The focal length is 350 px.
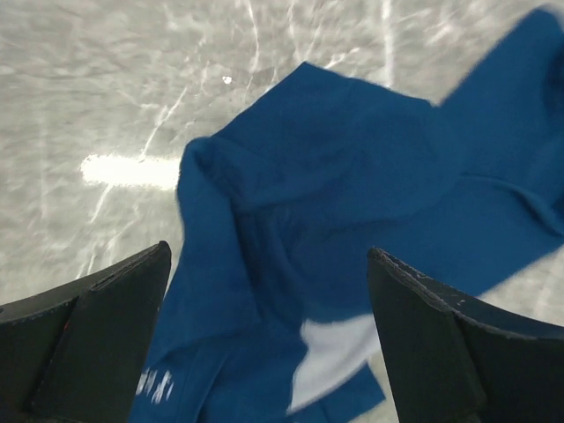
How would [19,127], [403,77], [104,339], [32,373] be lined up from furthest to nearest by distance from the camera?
[403,77] > [19,127] > [104,339] > [32,373]

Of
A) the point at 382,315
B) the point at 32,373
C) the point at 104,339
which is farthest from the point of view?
the point at 382,315

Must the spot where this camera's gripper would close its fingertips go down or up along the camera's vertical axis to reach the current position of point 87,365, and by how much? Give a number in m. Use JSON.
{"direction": "down", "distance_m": 0.022}

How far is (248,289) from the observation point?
0.901ft

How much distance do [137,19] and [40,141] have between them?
4.81 inches

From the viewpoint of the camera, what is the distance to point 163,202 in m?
0.28

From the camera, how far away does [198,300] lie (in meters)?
0.27

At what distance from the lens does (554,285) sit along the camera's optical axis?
35.5cm

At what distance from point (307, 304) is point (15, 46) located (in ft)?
1.00

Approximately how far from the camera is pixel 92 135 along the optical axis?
0.27 m

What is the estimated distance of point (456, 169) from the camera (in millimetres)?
302

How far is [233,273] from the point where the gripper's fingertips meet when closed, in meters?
0.13

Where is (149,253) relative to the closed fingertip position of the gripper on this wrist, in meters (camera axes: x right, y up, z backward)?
(-0.044, 0.003, 0.018)

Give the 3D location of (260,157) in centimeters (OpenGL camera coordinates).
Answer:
(-1.7, 4.7, -29.0)

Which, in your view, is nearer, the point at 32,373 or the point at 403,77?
the point at 32,373

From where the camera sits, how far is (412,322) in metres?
0.10

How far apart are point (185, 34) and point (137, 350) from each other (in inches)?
10.02

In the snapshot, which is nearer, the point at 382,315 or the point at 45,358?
the point at 45,358

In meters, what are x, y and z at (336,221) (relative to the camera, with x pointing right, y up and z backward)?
(0.047, -0.007, -0.290)

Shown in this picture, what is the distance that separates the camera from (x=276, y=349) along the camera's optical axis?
282 millimetres

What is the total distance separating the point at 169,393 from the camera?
0.864 feet

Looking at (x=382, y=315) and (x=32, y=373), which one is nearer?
(x=32, y=373)

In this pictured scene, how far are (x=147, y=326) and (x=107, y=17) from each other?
0.26 metres

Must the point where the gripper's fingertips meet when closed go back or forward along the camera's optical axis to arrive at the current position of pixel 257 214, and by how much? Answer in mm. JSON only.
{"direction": "forward", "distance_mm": 140}

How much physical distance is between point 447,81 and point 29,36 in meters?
0.36

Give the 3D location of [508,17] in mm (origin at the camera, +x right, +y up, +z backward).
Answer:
(226, 195, -338)

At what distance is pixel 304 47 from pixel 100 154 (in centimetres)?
19.2
